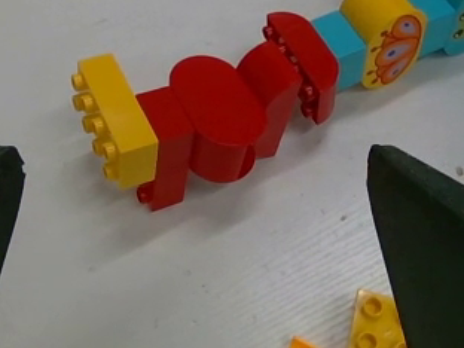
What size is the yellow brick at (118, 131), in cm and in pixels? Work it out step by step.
Physical span ≈ 7.0 cm
Endpoints: (86, 60), (143, 184)
Span in the image = sqrt((143 - 86)^2 + (184 - 60)^2) = 136 px
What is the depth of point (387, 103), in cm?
34.8
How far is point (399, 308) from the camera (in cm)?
12.7
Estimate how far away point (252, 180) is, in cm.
32.7
